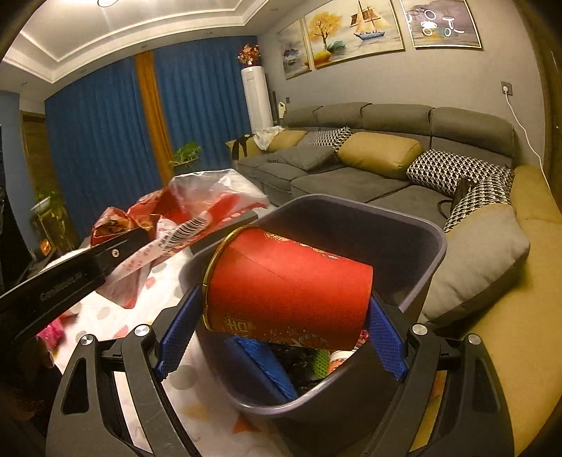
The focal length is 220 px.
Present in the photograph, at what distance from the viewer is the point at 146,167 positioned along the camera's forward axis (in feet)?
8.627

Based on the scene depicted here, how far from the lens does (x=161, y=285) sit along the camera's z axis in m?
0.296

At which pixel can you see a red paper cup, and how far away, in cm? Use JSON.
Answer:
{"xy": [288, 299], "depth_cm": 10.1}

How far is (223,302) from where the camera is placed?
102 mm

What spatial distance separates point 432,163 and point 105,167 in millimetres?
3635

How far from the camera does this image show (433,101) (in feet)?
3.643

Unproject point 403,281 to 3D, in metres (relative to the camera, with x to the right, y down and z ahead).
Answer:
(0.150, 0.062, 0.228)

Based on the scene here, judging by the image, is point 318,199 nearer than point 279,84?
Yes

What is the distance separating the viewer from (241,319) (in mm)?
102

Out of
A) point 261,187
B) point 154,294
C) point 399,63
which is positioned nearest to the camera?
point 154,294

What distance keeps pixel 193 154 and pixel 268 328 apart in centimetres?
145.2

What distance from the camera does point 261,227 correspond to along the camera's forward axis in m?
0.307

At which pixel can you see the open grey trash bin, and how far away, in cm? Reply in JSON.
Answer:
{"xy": [415, 225], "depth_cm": 19.5}

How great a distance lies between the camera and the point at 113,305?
0.262 metres

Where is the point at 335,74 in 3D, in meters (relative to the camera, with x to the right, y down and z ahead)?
(0.591, -1.649, 1.823)

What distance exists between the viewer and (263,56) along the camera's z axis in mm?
2670

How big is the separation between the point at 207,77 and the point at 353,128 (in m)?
2.370

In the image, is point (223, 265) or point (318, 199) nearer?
point (223, 265)

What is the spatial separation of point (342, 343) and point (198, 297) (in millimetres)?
79
